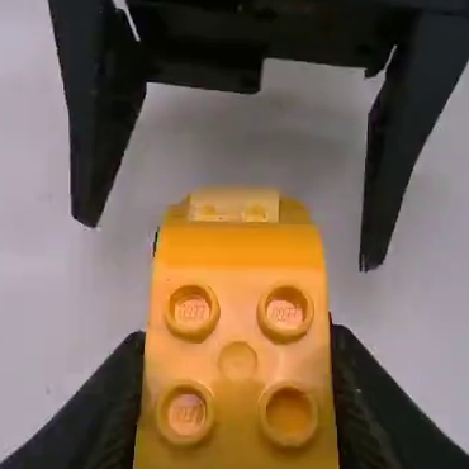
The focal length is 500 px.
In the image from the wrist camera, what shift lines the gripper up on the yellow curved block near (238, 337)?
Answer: To aim the arm at the yellow curved block near (238, 337), jog it 0.0 inches left and 0.3 inches up.
